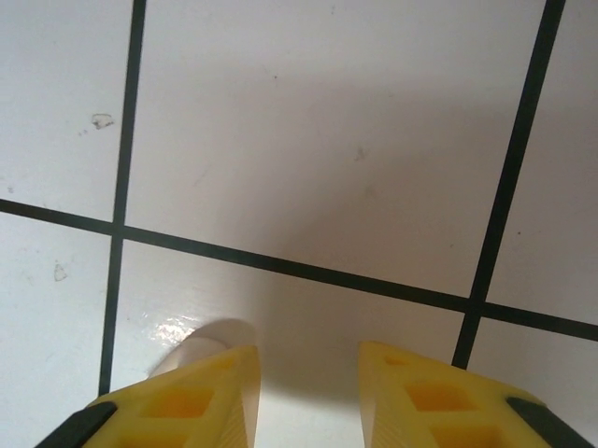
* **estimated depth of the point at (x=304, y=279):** 9.9 cm
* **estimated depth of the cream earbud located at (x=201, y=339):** 10.7 cm
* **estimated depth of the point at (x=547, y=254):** 8.8 cm
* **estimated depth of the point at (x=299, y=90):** 9.2 cm
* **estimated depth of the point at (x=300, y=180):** 9.6 cm
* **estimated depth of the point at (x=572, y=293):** 8.8 cm
